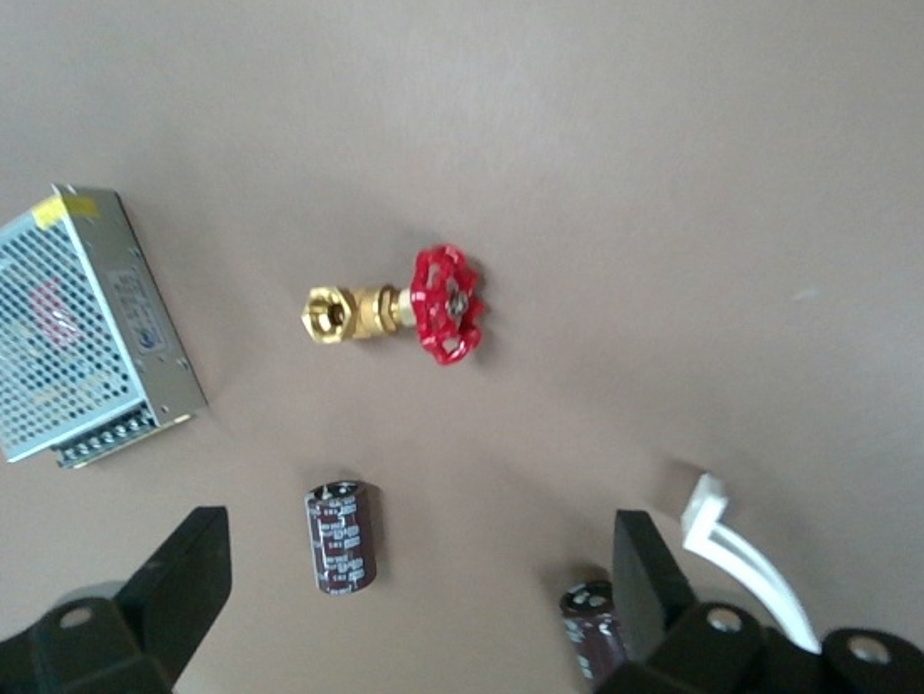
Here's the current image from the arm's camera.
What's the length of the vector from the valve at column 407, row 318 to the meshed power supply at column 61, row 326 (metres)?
It's about 0.181 m.
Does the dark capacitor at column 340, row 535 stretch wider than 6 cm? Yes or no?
no
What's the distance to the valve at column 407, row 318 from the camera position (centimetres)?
Approximately 28.4 cm.
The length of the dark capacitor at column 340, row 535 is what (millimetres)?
Estimated 52 mm.
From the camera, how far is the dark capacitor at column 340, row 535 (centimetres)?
The depth is 30.9 cm.
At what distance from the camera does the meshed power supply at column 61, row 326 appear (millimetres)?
The camera is 324 mm from the meshed power supply at column 61, row 326.
